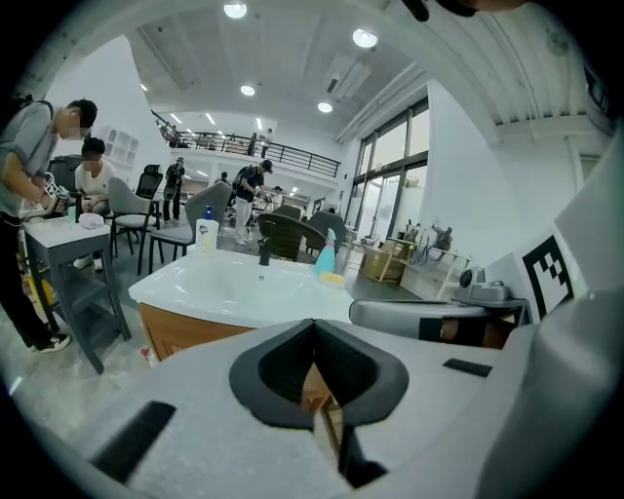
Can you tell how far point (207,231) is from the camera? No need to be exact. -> Approx. 48cm
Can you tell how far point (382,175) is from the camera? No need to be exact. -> Approx. 376cm
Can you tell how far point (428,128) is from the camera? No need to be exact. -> Approx. 225cm
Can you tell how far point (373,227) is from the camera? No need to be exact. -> Approx. 393cm
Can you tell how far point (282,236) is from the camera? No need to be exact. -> Approx. 86cm
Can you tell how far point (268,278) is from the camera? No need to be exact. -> Approx. 53cm
